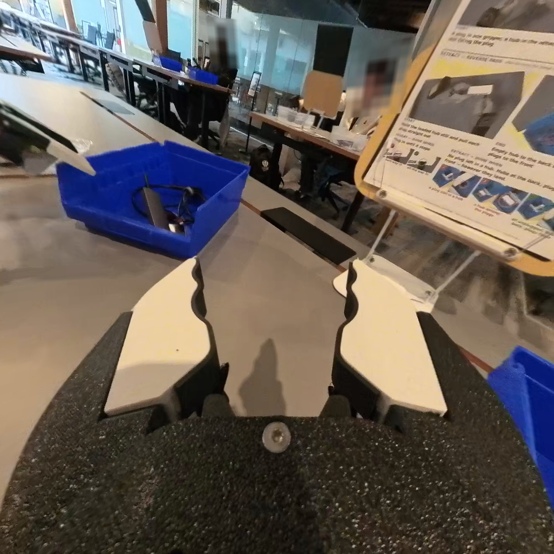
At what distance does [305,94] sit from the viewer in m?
1.79

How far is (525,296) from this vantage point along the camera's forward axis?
7.495 feet

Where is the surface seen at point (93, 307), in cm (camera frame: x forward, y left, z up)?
(28.4, 22.4, -3.7)

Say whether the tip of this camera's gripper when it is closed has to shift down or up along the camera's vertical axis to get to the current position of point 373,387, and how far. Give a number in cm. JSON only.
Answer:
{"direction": "down", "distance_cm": 4.0}

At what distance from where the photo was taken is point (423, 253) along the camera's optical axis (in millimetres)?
2489

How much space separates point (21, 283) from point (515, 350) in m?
0.59

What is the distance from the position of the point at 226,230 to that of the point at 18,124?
12.08 inches

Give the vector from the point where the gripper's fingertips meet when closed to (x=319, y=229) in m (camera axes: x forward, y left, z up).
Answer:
(0.473, -0.112, 0.116)

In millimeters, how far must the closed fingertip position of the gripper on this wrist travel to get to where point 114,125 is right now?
1107

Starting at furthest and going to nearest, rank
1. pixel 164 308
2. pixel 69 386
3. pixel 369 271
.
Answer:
pixel 369 271 → pixel 164 308 → pixel 69 386

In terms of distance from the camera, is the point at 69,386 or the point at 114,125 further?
the point at 114,125

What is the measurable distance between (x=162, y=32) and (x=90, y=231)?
17.843ft

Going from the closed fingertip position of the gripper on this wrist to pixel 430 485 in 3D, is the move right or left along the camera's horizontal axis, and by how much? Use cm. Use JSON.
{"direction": "right", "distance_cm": 2.8}

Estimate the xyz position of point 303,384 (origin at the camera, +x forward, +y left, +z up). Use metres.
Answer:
(0.275, -0.032, -0.127)

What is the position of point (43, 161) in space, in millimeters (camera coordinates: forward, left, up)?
(301, 302, 149)

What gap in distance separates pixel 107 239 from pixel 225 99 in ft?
11.53

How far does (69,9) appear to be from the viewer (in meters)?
4.65

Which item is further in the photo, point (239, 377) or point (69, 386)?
point (239, 377)

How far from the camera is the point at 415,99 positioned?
1.198ft

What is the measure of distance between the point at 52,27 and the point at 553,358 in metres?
7.94

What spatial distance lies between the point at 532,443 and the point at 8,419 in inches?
16.04

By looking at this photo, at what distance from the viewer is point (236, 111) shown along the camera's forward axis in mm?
4808

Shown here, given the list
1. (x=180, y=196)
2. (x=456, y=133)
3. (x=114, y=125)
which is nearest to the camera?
(x=456, y=133)

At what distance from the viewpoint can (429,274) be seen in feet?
7.03

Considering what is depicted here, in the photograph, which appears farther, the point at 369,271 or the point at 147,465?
the point at 369,271

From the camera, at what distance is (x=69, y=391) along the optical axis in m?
0.06

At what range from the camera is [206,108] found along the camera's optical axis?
294.0 centimetres
